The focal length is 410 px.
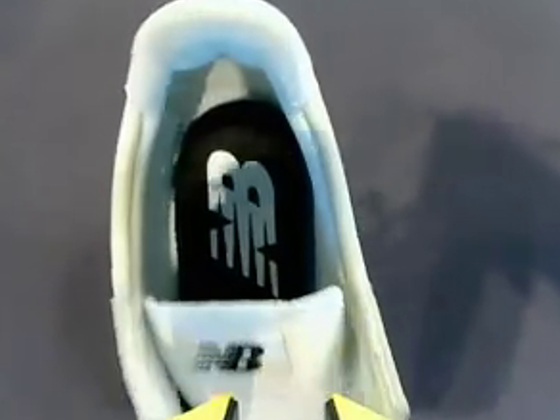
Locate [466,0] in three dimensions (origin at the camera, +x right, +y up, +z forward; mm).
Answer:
(125, 145, 227)

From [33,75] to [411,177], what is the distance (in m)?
0.222

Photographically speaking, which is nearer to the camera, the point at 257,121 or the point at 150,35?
the point at 150,35

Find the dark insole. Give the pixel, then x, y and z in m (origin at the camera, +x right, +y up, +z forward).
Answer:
[242,229], at (-0.015, -0.008, 0.162)

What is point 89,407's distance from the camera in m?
0.186

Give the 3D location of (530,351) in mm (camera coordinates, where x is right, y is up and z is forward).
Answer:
(169, -91, 221)

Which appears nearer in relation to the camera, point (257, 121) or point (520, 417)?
point (257, 121)

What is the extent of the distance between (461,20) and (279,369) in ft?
0.787

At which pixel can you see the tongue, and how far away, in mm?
[254, 350], 104 mm

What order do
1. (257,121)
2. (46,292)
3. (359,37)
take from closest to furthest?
(257,121) → (46,292) → (359,37)

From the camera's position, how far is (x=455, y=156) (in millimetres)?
219

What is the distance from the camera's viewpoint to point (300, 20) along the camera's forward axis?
0.211m

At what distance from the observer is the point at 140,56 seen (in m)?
0.096

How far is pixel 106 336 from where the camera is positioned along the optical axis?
0.190 metres

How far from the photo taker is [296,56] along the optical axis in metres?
0.093

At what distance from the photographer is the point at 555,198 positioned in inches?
9.00

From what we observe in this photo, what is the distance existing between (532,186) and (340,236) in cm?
18.4

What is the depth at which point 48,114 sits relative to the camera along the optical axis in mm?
192

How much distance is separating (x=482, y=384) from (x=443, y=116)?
16.8 cm
